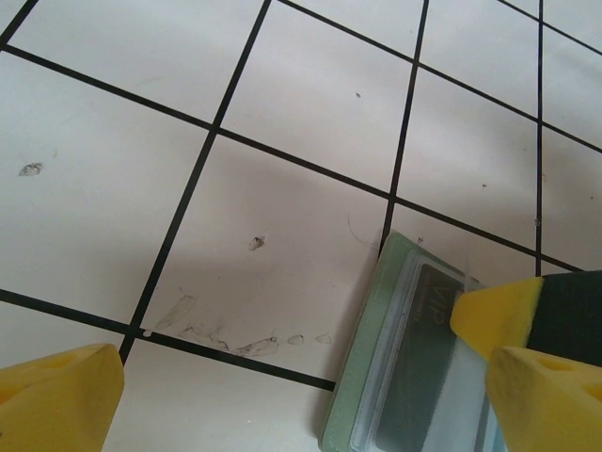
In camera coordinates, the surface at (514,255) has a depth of 0.215m.
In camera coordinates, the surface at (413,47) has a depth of 0.242m.
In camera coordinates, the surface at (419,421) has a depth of 0.167m.
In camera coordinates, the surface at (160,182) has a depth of 0.168m.
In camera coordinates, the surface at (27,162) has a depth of 0.154m.
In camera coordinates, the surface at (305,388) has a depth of 0.160m.
